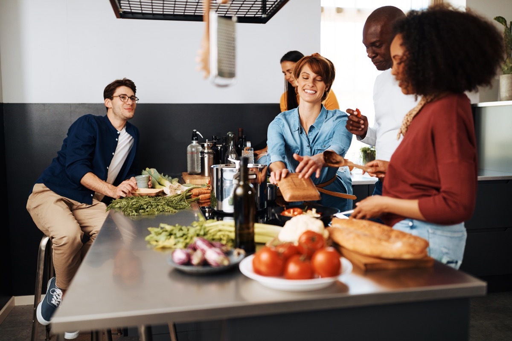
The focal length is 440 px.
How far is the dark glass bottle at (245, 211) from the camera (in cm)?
142.7
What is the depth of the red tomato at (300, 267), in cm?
113.7
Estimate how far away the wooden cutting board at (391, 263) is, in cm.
129.9
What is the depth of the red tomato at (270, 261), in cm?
115.8
